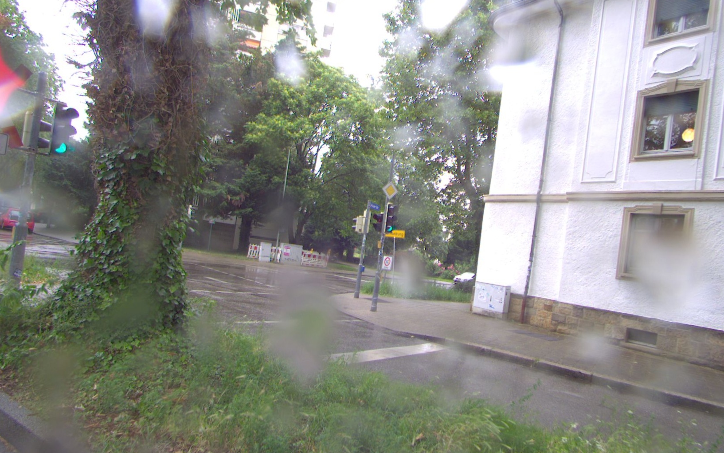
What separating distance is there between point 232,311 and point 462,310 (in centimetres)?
830

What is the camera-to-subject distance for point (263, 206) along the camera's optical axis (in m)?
34.3

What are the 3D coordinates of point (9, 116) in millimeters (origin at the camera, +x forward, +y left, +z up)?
(6884, 5282, 1567)

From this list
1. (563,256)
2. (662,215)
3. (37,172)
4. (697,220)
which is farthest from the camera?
(563,256)

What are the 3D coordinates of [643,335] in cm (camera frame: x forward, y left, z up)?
(1056, -706, -262)

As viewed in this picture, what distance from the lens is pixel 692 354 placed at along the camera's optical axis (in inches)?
378

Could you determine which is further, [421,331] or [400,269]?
[400,269]

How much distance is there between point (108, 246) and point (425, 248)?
1932 inches

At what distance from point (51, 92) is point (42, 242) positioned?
2224mm

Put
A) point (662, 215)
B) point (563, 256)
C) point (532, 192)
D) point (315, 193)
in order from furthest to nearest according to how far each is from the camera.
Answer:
point (315, 193) → point (532, 192) → point (563, 256) → point (662, 215)

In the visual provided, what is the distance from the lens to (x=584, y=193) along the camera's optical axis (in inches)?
474

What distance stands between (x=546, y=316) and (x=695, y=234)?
4.27 metres

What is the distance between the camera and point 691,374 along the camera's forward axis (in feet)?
27.5

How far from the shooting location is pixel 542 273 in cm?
1300

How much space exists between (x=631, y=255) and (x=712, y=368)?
306 centimetres

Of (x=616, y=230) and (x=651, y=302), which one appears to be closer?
(x=651, y=302)

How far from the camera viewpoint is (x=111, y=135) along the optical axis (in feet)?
105

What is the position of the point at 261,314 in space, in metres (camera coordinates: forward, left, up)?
(9.73, 2.22, -1.88)

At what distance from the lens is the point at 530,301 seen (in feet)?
42.9

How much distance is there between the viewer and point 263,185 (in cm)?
3329

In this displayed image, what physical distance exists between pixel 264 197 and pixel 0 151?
27851mm

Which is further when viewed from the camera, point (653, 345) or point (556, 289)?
point (556, 289)

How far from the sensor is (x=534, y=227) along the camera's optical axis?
44.0 feet
